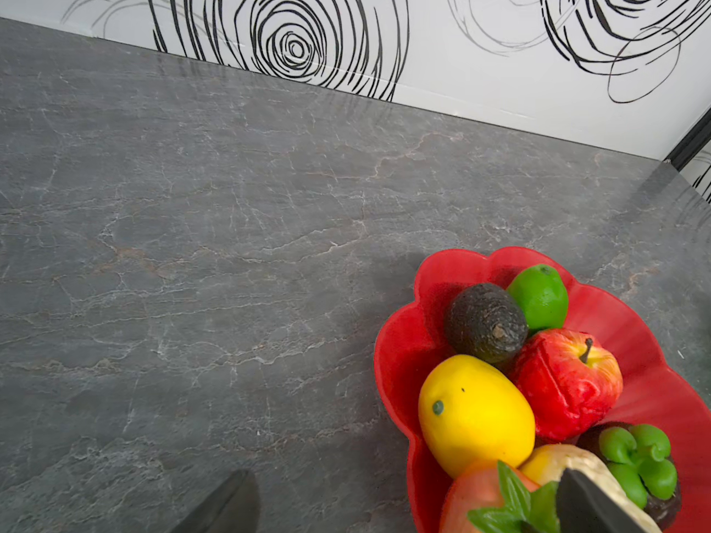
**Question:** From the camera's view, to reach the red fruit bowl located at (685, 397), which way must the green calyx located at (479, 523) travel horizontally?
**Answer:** Right.

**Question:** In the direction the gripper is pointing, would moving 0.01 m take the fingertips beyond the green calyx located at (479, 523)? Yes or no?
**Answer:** No.

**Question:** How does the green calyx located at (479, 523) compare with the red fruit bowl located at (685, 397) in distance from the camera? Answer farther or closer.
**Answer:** Closer.

